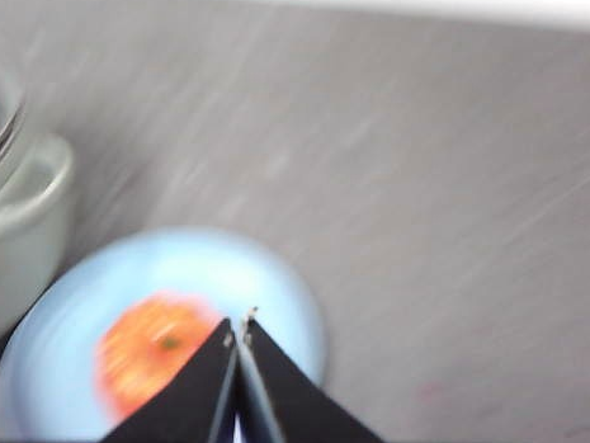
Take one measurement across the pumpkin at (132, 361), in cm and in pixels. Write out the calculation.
Actual span ≈ 8.1 cm
Opposite edges: (99, 399), (191, 296)
Span in the image = √((191 - 99)² + (399 - 296)²) = 138 px
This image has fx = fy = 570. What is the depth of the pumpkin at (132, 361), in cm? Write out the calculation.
Depth = focal length · actual span / span in the image = 570 · 8.1 / 138 = 33.5 cm
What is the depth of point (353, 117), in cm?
57.8
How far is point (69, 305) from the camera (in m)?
0.415
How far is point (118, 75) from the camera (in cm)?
65.2
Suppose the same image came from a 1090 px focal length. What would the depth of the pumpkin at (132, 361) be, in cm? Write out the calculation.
Depth = focal length · actual span / span in the image = 1090 · 8.1 / 138 = 64.0 cm
